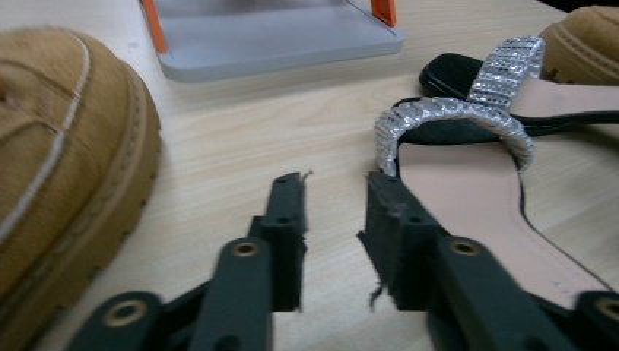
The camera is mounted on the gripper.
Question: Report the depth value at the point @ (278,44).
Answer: 27.6 centimetres

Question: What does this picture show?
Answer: A black gripper is over a light wooden surface with tan shoes, a pair of sandals with shiny silver straps, and part of a grey and orange object.

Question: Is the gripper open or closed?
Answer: Partly open

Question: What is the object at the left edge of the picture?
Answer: It is a tan shoe or boot with light stitching.

